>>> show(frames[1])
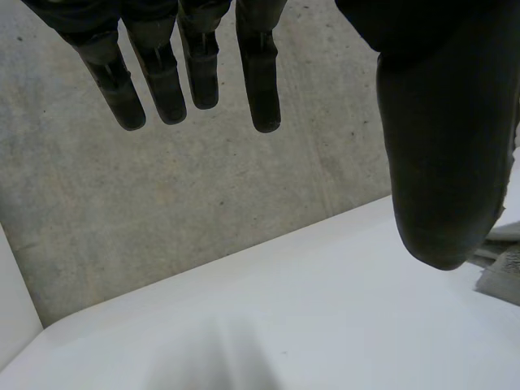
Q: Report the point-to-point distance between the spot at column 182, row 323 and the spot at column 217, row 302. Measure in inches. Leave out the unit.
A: 2.1
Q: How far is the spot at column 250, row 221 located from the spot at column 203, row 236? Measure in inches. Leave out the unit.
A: 3.7
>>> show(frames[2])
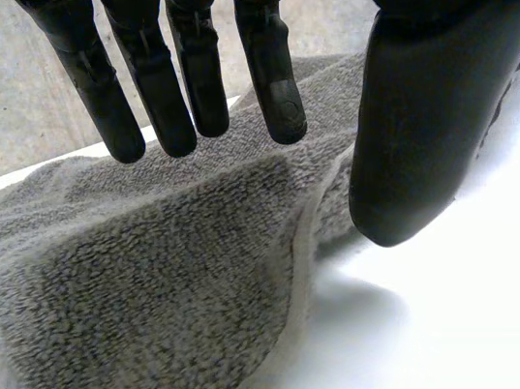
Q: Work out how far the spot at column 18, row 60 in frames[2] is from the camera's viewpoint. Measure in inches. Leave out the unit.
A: 20.8
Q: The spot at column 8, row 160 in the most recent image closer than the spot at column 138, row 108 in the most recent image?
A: yep
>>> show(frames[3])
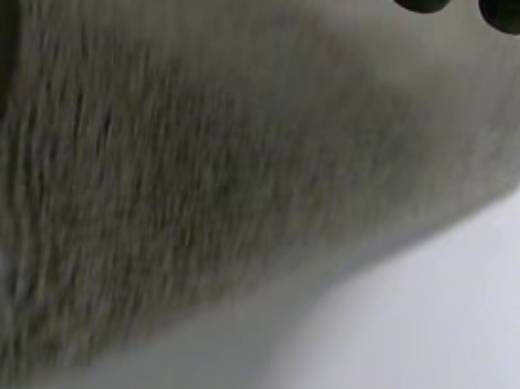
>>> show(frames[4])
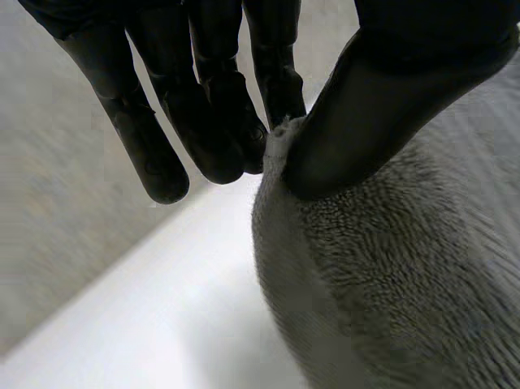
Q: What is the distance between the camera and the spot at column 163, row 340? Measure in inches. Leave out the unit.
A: 12.3
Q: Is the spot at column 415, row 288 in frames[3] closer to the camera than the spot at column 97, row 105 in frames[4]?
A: yep
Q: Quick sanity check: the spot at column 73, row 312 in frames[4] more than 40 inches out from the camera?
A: nope
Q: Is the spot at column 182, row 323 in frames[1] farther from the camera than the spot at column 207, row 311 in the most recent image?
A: yep
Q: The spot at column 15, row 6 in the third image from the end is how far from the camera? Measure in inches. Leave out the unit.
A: 20.3
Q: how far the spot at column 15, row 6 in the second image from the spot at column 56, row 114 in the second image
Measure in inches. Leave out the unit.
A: 6.0
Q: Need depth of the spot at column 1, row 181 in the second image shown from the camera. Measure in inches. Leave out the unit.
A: 20.3
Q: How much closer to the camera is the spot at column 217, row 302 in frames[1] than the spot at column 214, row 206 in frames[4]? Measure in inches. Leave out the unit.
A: 3.8
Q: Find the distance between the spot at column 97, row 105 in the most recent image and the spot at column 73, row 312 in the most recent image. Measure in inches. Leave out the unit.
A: 12.7
